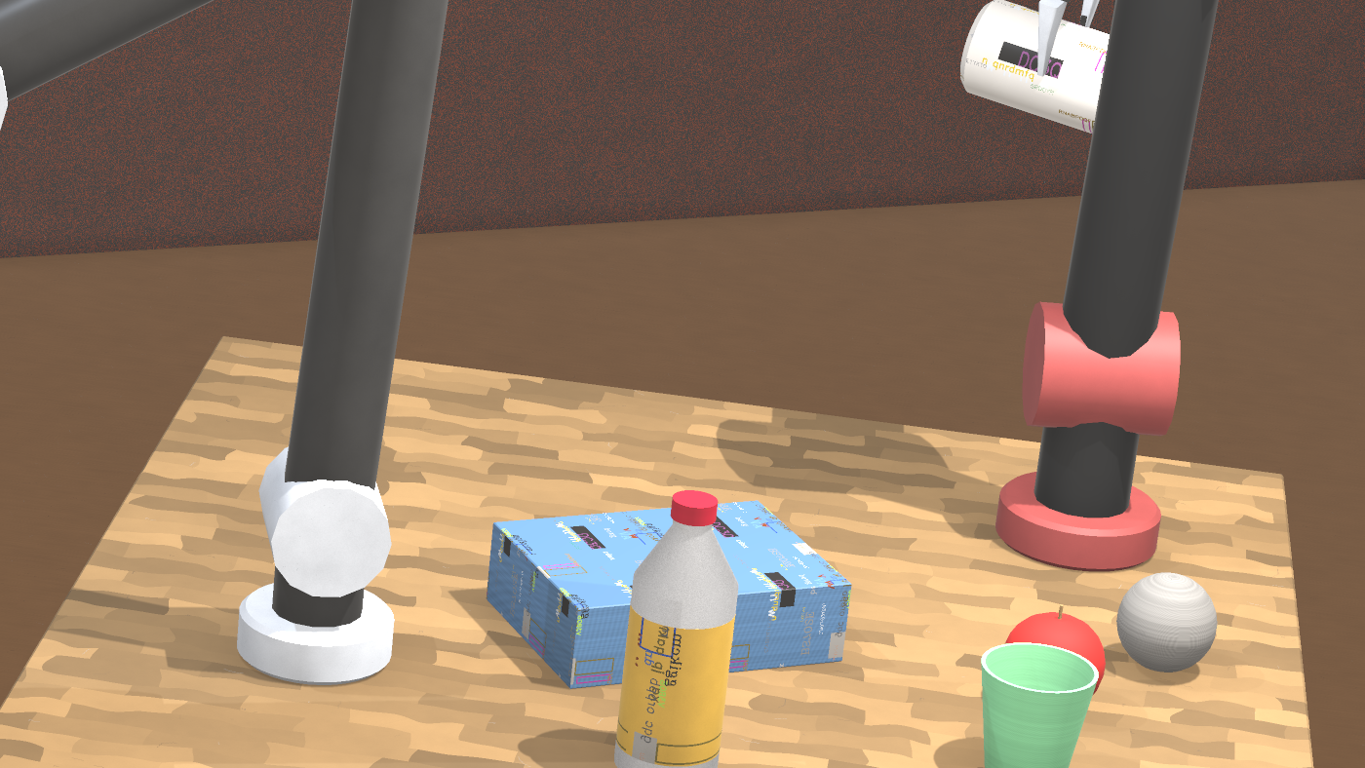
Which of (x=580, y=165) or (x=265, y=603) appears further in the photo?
(x=580, y=165)

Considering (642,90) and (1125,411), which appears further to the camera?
(642,90)

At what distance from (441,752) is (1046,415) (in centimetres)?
62.0

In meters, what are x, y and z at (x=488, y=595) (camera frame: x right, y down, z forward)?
(-0.140, 0.153, 3.024)

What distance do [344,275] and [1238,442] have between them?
342.1cm

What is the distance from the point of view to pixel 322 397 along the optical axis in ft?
9.236

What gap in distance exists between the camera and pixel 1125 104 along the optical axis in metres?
3.057

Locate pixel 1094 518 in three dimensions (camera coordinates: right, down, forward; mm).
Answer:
(315, 103, 3204)

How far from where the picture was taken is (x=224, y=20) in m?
6.258

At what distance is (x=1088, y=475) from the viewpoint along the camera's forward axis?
3.191 metres

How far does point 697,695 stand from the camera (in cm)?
275.5

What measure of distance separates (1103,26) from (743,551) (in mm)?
4076

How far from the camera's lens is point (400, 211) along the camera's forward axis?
9.108 ft

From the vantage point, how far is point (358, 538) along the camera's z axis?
2838 mm

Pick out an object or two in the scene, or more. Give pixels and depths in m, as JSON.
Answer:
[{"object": "box", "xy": [597, 561], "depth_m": 2.959}, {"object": "jar", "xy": [1014, 64], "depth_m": 3.462}]

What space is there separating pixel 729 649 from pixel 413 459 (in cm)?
56.7

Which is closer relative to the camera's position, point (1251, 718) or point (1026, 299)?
point (1251, 718)

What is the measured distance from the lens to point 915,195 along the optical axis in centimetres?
692.1
